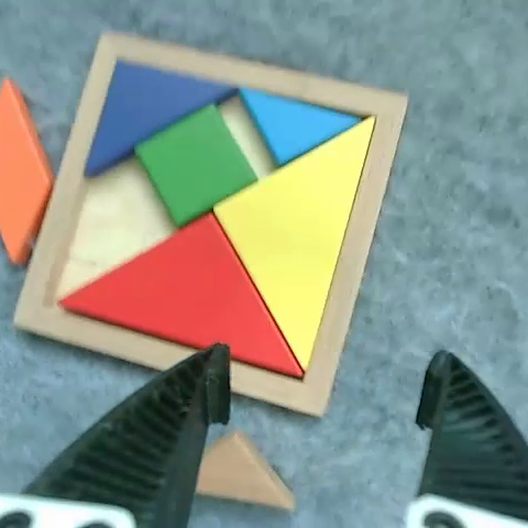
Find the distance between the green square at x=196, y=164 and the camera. 185 mm
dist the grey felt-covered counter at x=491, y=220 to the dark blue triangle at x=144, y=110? 136 mm
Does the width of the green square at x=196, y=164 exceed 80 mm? no
